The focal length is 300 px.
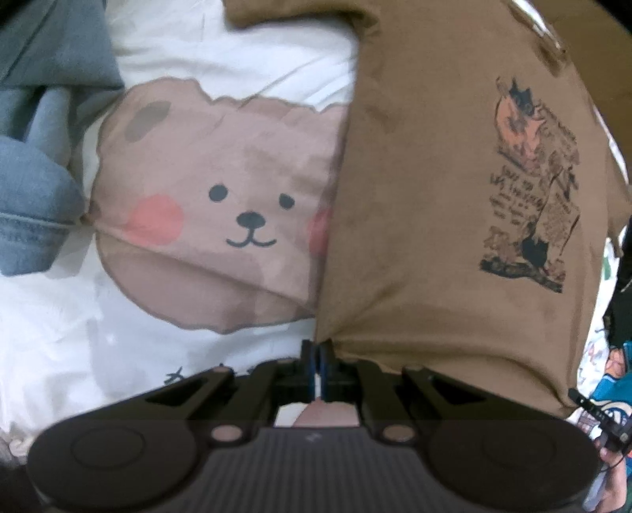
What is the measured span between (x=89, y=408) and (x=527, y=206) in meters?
0.391

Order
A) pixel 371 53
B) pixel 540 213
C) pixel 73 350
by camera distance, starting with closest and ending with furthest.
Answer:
pixel 73 350 → pixel 371 53 → pixel 540 213

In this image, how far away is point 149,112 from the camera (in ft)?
0.433

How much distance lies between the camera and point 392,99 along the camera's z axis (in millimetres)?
172

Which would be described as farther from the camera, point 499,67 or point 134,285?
point 499,67

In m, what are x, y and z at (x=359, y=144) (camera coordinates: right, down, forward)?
(0.029, -0.082, 0.168)

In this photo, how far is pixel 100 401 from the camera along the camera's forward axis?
5.58 inches

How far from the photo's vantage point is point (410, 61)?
170mm

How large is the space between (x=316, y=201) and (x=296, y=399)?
0.362 ft

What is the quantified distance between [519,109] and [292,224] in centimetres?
24.5

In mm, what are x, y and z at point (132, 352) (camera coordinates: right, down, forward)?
(-110, 47, 148)

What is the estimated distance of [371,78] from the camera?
168 mm

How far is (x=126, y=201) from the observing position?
0.439ft

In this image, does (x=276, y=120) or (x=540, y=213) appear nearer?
(x=276, y=120)

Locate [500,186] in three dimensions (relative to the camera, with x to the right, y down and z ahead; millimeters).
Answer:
(158, -75, 201)

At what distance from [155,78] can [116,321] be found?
151mm

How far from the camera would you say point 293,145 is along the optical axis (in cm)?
15.8

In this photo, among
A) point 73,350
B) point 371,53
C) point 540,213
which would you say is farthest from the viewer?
point 540,213

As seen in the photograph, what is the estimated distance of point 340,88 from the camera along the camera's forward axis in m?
0.164

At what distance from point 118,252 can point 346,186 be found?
5.43 inches

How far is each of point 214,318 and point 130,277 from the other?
5.5 cm

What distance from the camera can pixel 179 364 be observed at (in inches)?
6.23

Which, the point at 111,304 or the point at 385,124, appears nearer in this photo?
the point at 111,304
